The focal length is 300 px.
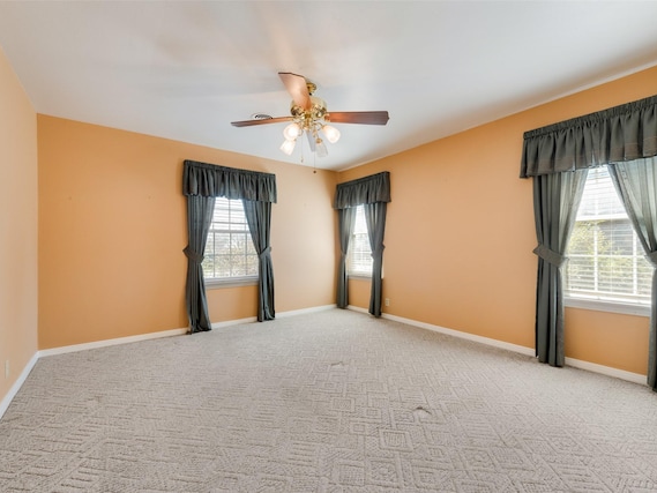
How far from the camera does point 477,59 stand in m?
2.33

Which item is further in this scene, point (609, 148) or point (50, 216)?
point (50, 216)

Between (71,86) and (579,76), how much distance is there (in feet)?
14.9

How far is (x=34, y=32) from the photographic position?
6.68ft

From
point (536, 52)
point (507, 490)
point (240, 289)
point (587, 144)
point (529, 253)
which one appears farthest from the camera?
point (240, 289)

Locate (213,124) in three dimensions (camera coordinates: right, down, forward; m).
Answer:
(-1.38, -1.46, 3.53)

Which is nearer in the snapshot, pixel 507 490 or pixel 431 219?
pixel 507 490

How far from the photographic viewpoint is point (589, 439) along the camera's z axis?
181 cm

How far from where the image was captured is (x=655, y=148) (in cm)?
231

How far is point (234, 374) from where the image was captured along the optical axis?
109 inches

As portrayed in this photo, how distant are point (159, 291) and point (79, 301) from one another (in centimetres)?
82

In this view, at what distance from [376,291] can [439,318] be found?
1106mm

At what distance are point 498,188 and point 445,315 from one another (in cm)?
175

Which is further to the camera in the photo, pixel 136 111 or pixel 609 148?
pixel 136 111

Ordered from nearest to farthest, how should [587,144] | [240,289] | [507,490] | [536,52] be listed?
1. [507,490]
2. [536,52]
3. [587,144]
4. [240,289]

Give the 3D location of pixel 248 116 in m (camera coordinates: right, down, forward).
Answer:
(-0.89, -1.45, 3.29)

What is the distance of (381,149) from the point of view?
177 inches

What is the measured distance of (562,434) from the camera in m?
1.86

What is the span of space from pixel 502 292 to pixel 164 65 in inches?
158

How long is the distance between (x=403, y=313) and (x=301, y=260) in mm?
1935

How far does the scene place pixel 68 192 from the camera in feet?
11.1

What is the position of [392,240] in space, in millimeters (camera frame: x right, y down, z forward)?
(1015, -90, 4725)

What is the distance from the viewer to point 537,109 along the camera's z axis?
309cm
